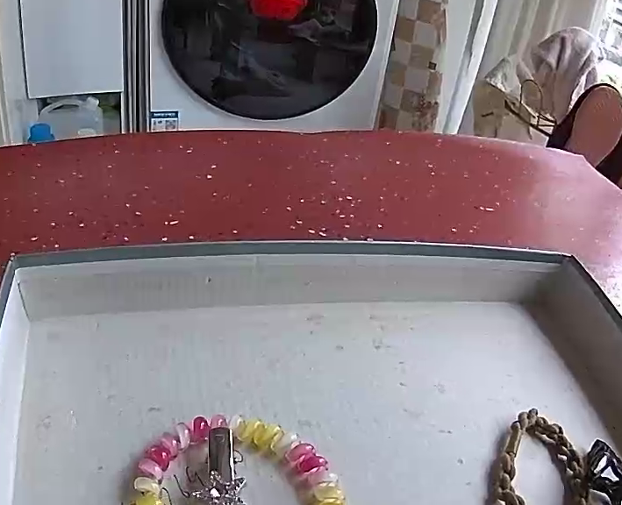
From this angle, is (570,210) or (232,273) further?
(570,210)

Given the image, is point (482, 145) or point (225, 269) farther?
point (482, 145)

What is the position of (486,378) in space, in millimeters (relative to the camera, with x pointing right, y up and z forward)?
(83, -54, 239)

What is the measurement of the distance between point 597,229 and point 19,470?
1.473 ft

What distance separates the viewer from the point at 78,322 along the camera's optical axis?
0.218 metres

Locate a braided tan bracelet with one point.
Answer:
(530,486)

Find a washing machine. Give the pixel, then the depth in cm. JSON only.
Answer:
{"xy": [266, 23], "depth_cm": 115.2}

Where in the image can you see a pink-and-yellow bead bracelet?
(319, 486)

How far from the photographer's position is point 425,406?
216 mm

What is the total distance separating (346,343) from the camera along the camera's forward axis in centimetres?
23.7

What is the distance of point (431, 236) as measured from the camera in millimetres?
339

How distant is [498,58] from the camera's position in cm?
121.3

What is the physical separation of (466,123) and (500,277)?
1013mm

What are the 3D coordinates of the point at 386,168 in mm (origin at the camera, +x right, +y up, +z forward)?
(58, 65, 409)

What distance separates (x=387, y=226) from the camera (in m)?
0.337

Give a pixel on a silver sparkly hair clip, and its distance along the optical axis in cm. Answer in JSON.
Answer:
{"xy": [220, 486], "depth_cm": 16.0}

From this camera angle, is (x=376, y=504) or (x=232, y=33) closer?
(x=376, y=504)

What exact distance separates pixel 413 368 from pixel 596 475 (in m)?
0.095

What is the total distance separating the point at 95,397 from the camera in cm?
18.7

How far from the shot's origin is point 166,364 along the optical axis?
208 millimetres

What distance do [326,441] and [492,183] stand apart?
1.019ft
